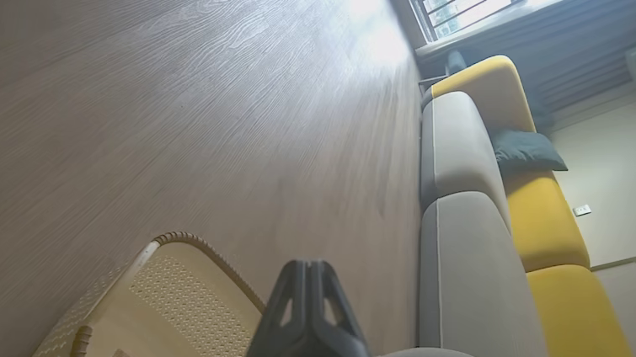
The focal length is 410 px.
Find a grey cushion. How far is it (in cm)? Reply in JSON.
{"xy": [459, 169], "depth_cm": 199.2}
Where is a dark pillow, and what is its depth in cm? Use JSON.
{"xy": [526, 152], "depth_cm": 257.6}
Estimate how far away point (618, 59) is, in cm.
317.1
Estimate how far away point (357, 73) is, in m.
1.87
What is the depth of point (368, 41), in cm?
224.2
